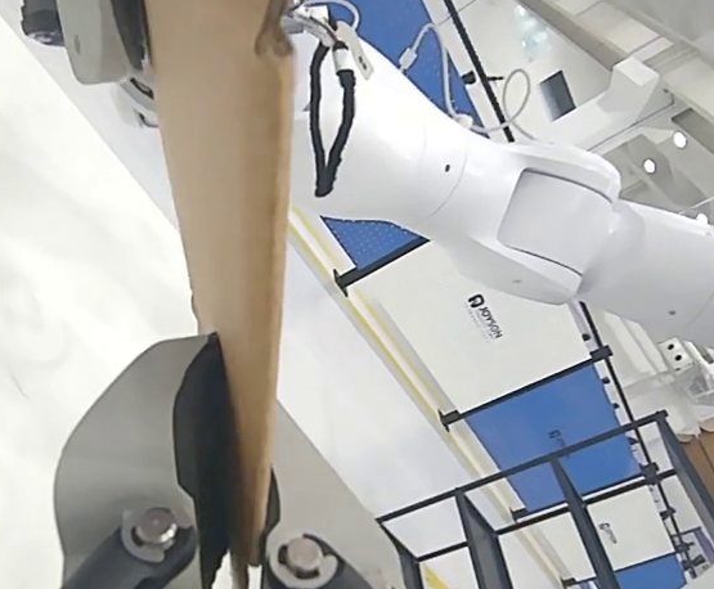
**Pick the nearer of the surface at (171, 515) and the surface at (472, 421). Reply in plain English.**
The surface at (171, 515) is nearer.

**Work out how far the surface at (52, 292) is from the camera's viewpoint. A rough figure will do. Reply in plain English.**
42 cm.

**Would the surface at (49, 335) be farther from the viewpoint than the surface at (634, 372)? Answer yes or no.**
no

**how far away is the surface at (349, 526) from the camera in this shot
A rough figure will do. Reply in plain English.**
That's 10 cm.

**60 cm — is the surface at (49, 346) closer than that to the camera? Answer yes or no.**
yes

